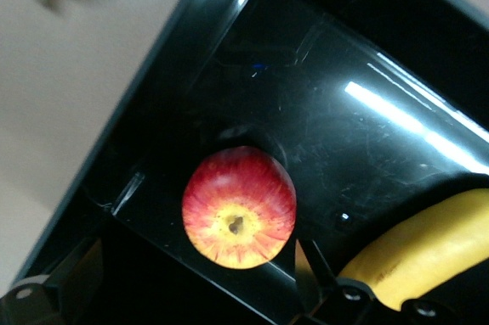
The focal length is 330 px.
Q: If the banana tows the apple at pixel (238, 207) behind it, which way is the pair heading in the image, right or left?
A: right
Q: If the arm adds an item to the right end of the row formed by the banana and the apple, which one does it go next to, the banana or the apple?
A: the banana
